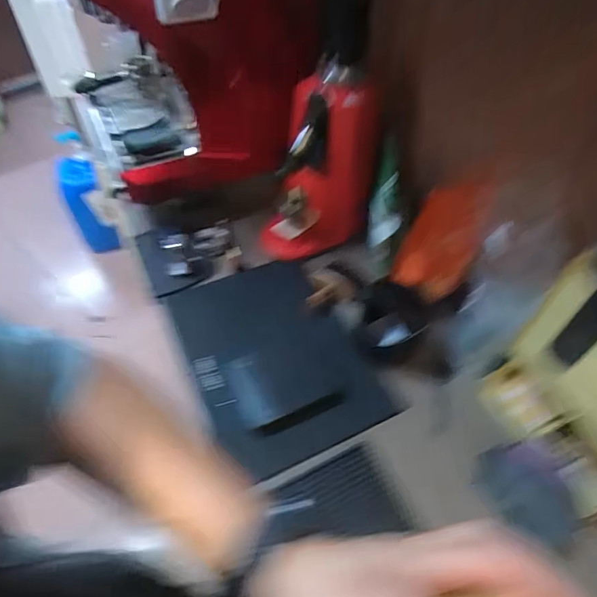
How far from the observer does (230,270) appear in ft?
2.797

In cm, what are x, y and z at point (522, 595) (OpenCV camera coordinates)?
(10.8, 14.3, 19.8)

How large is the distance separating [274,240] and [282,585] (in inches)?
27.89

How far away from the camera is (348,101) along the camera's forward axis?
0.723 metres

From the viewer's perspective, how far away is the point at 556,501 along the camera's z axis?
1.871 ft

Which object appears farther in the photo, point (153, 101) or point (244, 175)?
point (153, 101)

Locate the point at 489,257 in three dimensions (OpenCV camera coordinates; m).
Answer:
(0.260, -0.056, 0.558)

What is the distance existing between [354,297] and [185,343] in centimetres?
34.8

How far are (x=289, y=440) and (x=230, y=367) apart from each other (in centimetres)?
15.5

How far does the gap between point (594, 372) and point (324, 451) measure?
36.0 centimetres

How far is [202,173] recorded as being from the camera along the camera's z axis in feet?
2.885

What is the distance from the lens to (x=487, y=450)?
24.06 inches

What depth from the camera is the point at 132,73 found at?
42.69 inches

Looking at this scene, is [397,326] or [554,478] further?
[397,326]

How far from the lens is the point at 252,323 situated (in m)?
0.814

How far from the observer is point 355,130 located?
0.792 m

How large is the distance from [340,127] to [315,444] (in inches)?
22.05

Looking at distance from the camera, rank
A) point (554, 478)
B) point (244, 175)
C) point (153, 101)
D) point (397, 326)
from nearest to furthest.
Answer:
point (554, 478) → point (397, 326) → point (244, 175) → point (153, 101)

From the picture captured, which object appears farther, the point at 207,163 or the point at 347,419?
the point at 207,163

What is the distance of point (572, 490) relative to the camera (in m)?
0.572

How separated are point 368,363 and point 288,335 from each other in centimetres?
16.8

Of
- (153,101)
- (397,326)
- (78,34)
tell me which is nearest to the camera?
(397,326)

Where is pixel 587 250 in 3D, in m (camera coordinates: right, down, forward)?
(0.329, -0.055, 0.466)
